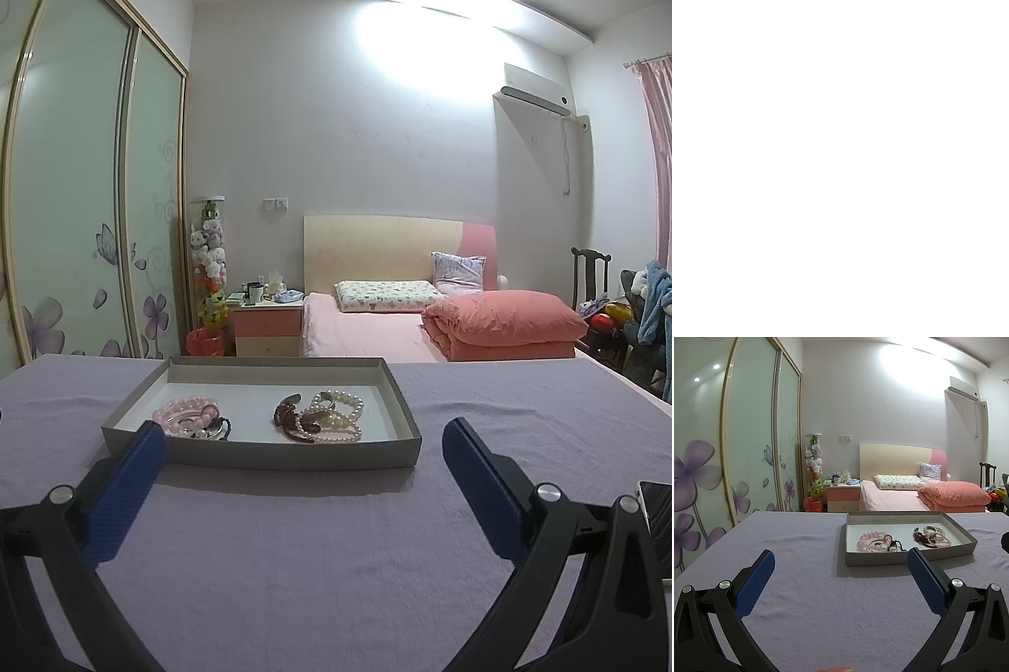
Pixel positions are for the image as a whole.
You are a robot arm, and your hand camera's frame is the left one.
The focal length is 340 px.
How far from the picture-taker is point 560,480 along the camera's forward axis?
264 mm

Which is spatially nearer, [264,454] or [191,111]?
[264,454]

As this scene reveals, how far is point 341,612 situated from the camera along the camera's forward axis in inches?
6.32

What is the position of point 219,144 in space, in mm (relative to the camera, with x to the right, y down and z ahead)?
(-797, -1376, 2011)

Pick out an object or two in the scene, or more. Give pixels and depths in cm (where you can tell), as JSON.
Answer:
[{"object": "matt lilac cloth", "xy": [306, 548], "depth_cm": 21.3}, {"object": "black phone", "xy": [668, 526]}, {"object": "shallow grey cardboard tray", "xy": [262, 455], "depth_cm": 28.7}]

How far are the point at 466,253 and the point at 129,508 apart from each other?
2550 millimetres

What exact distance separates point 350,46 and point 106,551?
286.0cm

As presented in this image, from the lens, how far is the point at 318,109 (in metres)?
2.00

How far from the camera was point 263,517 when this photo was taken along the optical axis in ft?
0.79

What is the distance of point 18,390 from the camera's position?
36.5 centimetres

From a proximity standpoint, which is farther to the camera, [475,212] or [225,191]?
[475,212]

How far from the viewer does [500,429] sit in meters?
0.36

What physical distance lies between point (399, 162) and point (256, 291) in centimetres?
138.1

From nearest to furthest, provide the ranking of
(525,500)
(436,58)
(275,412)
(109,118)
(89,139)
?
(525,500), (275,412), (89,139), (109,118), (436,58)

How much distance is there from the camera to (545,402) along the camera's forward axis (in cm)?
41.4

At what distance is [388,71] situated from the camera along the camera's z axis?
1.92 meters

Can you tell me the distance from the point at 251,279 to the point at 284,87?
1.47m

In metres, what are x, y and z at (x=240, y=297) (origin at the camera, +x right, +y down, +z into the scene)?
(-0.632, -0.252, 2.152)
